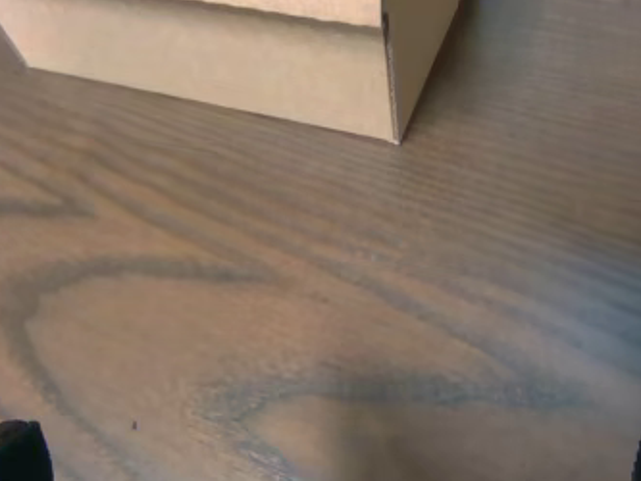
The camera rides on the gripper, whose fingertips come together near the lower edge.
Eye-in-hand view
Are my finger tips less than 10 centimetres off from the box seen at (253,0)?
no

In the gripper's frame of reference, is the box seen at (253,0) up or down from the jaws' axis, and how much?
up: 5.7 centimetres

